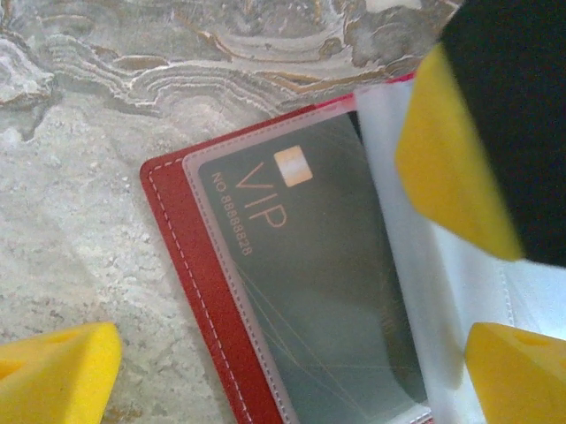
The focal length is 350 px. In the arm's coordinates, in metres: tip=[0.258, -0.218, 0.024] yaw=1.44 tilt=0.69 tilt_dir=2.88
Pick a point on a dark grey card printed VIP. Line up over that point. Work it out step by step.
Dark grey card printed VIP: pixel (309, 265)
Where the gripper would land: (289, 340)
Gap right in the picture ≈ 0.006 m
Gap up in the picture ≈ 0.021 m
Picture right, in the arm's axes = (cos(yaw), sin(yaw)) = (cos(1.44), sin(1.44)) = (0.130, 0.991)
Picture up, in the arm's axes = (-sin(yaw), cos(yaw)) = (-0.991, 0.130)
Move = gap right × picture right + gap up × picture up = 0.006 × (0.130, 0.991) + 0.021 × (-0.991, 0.130) = (-0.020, 0.009) m
Goal = tip + move = (0.258, -0.218) + (-0.020, 0.009) = (0.238, -0.209) m
Distance to move = √((-0.020)² + 0.009²) = 0.022 m
Lined up before the move (within 0.02 m)? 0.022 ≥ 0.02, so no
